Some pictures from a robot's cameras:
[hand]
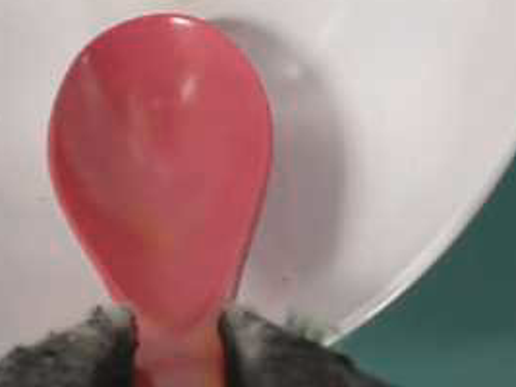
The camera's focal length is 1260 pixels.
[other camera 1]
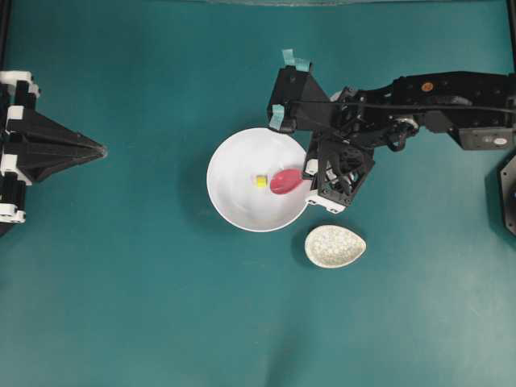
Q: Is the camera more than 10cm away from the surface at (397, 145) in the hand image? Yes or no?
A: Yes
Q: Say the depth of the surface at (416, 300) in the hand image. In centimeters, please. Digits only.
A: 25.3
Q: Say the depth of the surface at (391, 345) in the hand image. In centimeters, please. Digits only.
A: 25.5
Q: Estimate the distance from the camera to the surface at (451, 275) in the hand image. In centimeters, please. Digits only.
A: 25.1
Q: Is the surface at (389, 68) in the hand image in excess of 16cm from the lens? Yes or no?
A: Yes
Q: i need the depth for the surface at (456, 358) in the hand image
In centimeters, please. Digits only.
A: 25.4
